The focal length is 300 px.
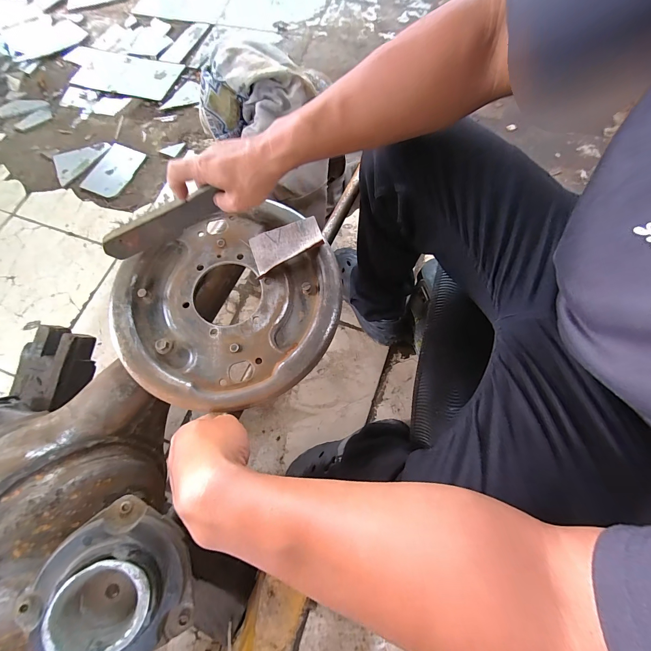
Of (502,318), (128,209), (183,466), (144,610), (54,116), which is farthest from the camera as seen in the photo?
(54,116)

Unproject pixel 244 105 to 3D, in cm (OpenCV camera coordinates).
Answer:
(-12.7, -34.2, 46.8)

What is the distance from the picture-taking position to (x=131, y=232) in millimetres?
372

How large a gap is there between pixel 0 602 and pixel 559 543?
1.449ft

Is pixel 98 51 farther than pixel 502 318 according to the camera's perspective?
Yes

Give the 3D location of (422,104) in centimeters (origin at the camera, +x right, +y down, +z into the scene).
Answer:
(8.9, -20.3, 27.5)

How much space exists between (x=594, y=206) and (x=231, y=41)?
1.41m

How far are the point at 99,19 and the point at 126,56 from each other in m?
0.25

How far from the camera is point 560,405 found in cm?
27.8

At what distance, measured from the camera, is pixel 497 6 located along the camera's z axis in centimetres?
22.2

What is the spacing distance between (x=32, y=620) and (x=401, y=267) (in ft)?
2.03

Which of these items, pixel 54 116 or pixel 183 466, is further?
pixel 54 116

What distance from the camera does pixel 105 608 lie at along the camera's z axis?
278mm

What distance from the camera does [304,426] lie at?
68.9 cm

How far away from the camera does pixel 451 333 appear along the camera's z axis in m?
0.51

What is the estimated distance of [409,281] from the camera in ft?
1.91

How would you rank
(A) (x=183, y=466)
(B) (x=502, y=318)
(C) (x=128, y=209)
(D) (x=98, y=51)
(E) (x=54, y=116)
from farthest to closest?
(D) (x=98, y=51) > (E) (x=54, y=116) > (C) (x=128, y=209) > (B) (x=502, y=318) > (A) (x=183, y=466)

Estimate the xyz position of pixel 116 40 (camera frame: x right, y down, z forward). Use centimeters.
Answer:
(-75.5, -103.2, 108.6)

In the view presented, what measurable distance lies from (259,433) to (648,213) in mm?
685

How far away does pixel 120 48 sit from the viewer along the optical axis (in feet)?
3.49

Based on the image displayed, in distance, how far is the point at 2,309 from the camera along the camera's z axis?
76.7 cm

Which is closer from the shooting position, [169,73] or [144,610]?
[144,610]

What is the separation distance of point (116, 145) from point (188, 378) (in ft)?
3.15
